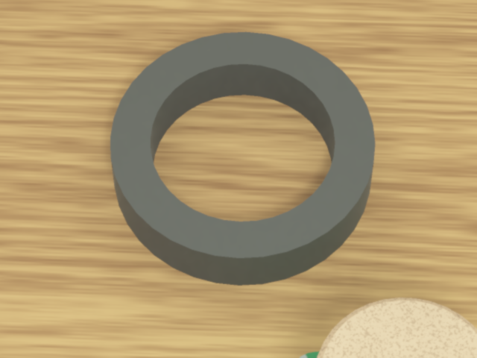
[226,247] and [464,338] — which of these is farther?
[226,247]

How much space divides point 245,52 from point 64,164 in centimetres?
9.0

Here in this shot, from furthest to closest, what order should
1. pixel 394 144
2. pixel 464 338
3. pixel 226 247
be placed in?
pixel 394 144 > pixel 226 247 > pixel 464 338

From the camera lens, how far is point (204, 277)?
69.7 centimetres

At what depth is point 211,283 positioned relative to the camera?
2.291 ft

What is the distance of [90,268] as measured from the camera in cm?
70.2

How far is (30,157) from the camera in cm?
72.9

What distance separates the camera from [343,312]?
0.69 metres

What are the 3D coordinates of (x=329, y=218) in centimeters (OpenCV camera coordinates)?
(3.6, 1.6, 68.6)

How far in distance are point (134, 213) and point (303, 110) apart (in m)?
0.09

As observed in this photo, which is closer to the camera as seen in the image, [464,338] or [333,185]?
[464,338]

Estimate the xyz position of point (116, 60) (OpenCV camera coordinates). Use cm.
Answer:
(-5.4, -5.2, 75.4)

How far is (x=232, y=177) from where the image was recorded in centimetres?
72.4

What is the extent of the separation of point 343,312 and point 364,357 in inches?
4.61

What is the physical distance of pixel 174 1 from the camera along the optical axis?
0.77 meters

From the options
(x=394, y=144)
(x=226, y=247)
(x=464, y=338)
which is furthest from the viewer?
(x=394, y=144)

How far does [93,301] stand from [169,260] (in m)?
0.04

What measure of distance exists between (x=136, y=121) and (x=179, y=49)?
0.04m

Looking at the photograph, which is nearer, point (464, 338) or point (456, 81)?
point (464, 338)

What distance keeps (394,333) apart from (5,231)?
0.20 meters

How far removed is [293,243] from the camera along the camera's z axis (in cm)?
68.0

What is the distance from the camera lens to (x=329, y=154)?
28.68 inches

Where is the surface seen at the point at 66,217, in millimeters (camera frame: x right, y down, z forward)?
(-72, 16, 714)
